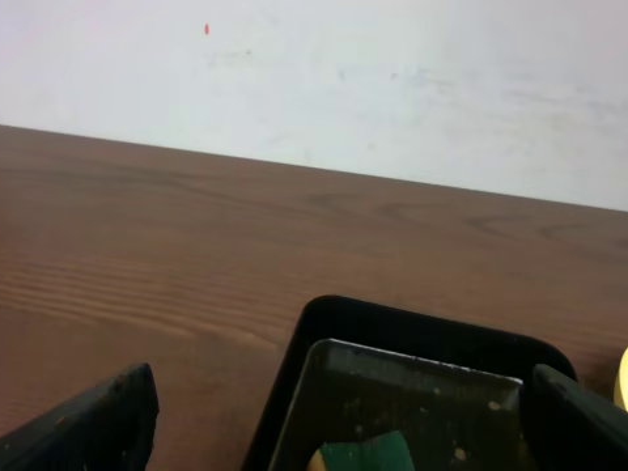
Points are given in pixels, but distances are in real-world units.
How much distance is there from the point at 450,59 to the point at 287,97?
213 millimetres

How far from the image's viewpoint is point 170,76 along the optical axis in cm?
57.0

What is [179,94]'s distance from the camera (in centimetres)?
58.1

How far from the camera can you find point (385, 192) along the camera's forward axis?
22.36 inches

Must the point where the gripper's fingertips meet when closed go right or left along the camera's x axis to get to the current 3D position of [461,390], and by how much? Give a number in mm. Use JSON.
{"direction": "right", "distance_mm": 102}

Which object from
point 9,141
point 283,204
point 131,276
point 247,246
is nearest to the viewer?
point 131,276

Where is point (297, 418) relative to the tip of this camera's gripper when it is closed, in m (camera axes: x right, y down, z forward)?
(-0.015, 0.083, 0.177)

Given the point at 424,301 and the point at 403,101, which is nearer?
the point at 424,301

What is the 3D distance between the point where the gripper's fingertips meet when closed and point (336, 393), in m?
0.210

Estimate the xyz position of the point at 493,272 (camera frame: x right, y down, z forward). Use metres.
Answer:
(0.188, 0.039, 0.433)

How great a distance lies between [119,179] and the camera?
1.753ft

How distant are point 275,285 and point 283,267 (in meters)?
0.029

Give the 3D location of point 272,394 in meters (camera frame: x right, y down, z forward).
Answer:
(-0.023, 0.089, 0.238)

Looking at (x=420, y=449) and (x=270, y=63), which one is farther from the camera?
(x=270, y=63)

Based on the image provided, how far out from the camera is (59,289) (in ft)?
1.185

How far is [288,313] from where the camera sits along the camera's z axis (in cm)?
35.9

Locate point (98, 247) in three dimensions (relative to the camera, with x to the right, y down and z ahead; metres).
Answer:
(-0.204, 0.012, 0.414)

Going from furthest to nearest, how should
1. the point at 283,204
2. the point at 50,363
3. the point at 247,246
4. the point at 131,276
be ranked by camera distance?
the point at 283,204, the point at 247,246, the point at 131,276, the point at 50,363

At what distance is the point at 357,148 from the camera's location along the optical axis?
58.6 cm

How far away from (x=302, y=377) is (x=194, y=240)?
20.3 centimetres

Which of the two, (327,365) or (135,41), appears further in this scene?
(135,41)

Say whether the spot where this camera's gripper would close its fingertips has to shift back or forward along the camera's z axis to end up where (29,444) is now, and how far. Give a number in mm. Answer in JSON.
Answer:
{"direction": "back", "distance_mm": 33}

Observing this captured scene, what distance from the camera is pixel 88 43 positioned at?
1.847ft

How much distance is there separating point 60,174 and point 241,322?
344mm

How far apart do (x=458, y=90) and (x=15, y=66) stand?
0.592 m

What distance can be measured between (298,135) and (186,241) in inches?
9.29

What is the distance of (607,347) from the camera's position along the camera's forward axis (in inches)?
13.83
